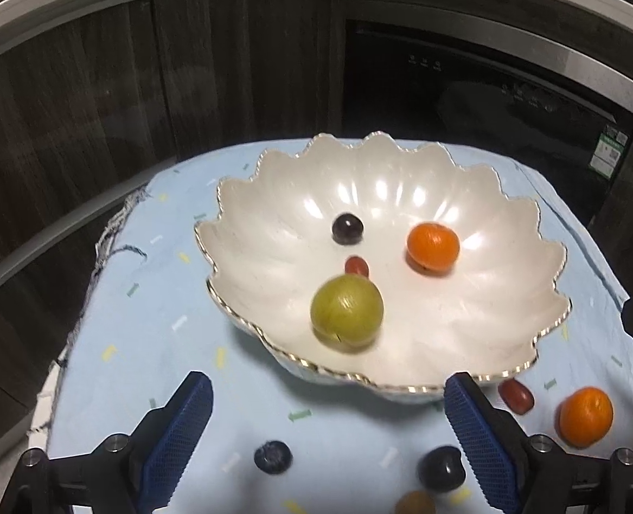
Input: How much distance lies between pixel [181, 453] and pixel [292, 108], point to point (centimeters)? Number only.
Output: 72.5
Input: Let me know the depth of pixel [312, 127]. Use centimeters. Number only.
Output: 76.1
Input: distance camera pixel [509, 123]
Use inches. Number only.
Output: 18.5
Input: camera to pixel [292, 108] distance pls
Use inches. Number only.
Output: 27.2
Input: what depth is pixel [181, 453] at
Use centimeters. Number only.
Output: 7.6
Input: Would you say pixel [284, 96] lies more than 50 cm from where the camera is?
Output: Yes.
